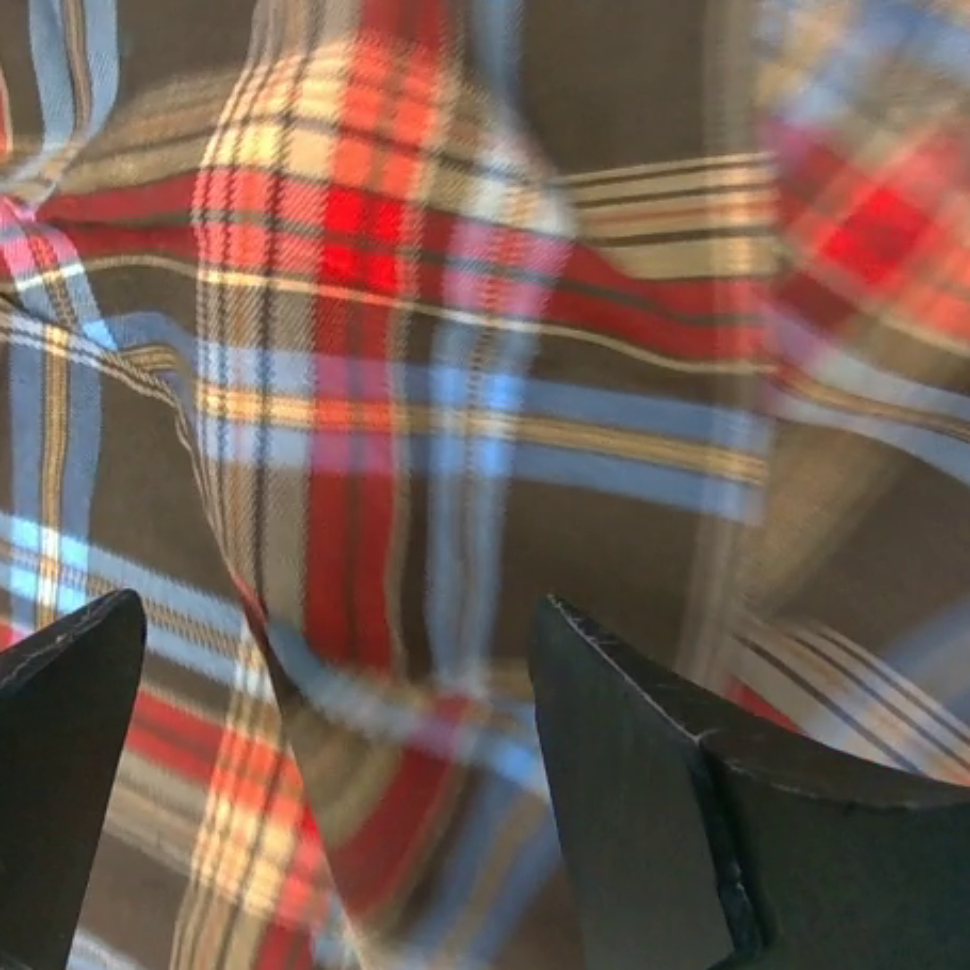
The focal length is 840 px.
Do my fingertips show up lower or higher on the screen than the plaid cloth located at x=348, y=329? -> lower
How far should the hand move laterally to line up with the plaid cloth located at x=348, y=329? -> right: 0.002 m
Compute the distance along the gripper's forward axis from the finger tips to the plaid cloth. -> 0.052 m
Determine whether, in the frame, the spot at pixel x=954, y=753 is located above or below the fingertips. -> below
